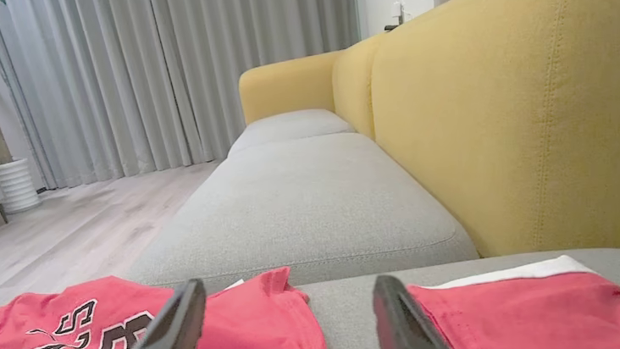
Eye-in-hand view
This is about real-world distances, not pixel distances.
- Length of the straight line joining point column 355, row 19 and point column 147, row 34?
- The distance is about 166 centimeters.
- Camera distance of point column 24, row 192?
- Looks like 297 centimeters.
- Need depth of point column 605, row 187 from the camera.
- Close to 54 centimeters.
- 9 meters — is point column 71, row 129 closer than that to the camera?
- Yes.
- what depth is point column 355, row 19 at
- Close to 363 centimeters.
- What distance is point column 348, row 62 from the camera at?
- The depth is 210 centimeters.
